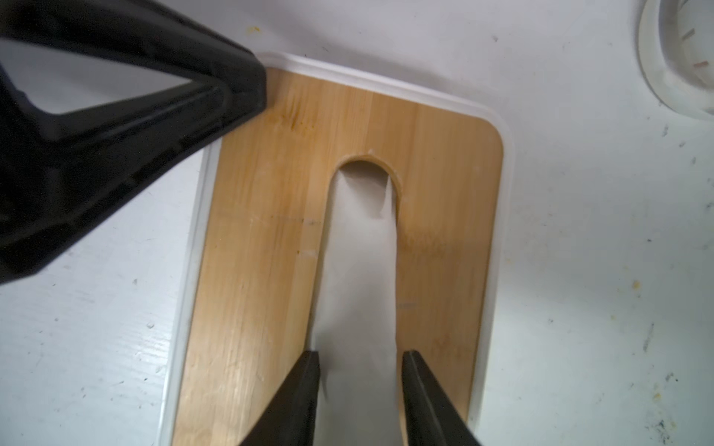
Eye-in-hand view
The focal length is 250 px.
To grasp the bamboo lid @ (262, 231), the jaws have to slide left.
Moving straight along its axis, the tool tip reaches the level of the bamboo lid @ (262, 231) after 22mm.
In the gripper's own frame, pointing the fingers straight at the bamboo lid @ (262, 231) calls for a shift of 37mm left and 41mm up.
